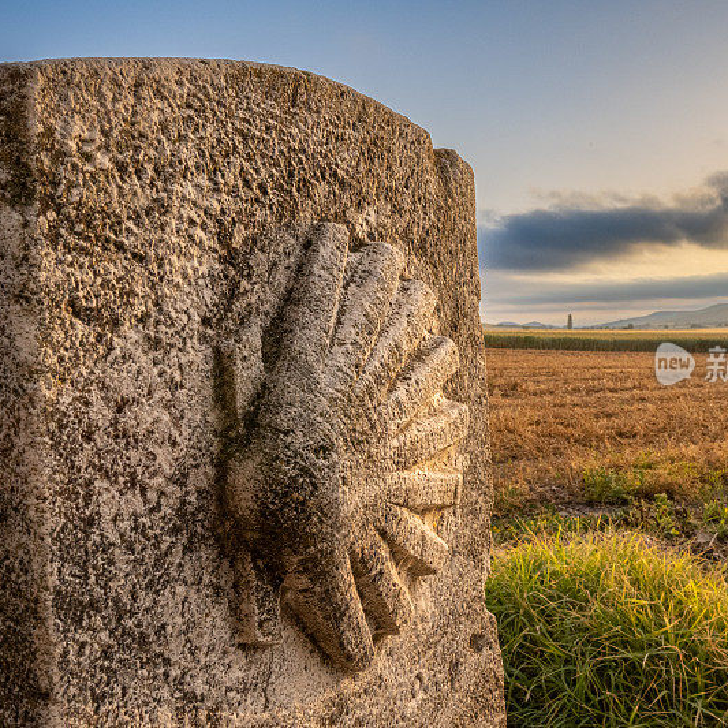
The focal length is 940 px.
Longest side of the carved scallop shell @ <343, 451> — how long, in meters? about 0.230 meters
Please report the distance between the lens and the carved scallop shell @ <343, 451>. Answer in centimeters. about 50.4 centimeters
